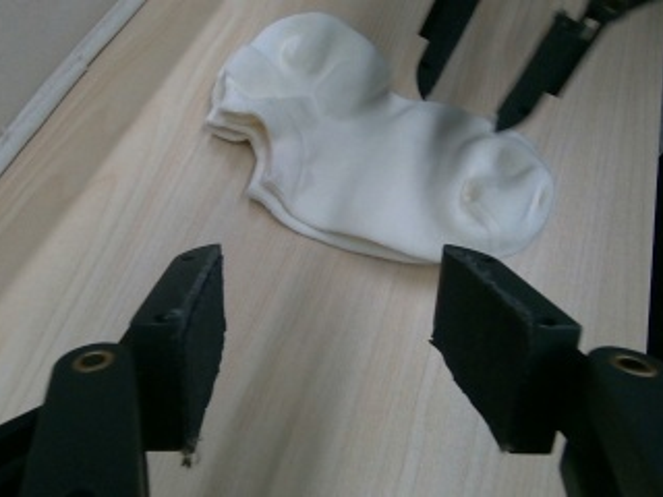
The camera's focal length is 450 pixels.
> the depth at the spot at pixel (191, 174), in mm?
196
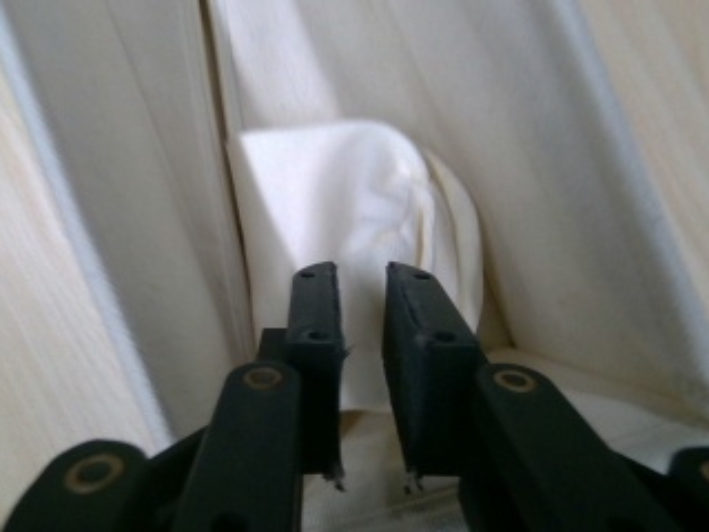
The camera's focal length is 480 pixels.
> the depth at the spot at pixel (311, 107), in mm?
176
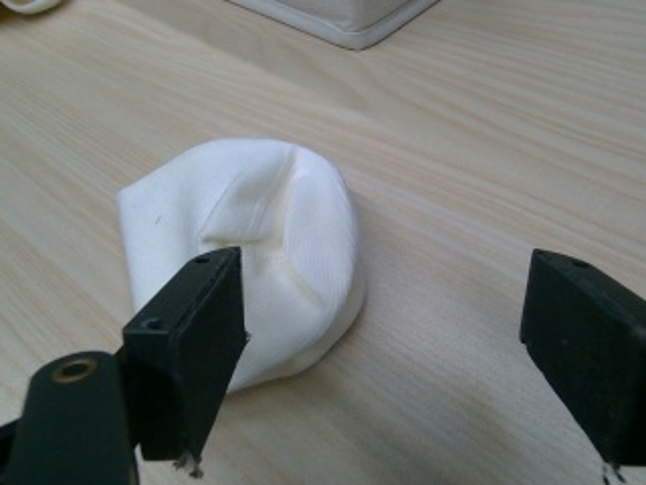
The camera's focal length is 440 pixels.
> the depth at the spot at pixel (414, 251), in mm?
150
